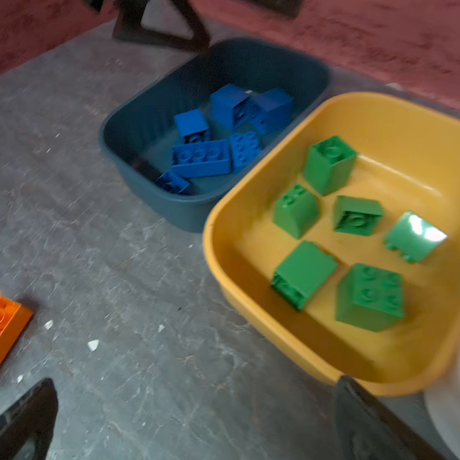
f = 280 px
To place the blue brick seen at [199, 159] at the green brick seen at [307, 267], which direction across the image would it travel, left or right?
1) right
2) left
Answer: 1)
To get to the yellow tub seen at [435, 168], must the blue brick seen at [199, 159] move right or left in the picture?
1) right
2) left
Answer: 1)
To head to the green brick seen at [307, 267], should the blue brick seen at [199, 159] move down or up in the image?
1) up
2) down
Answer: 2)
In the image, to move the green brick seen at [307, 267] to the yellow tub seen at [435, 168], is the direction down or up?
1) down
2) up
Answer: 2)
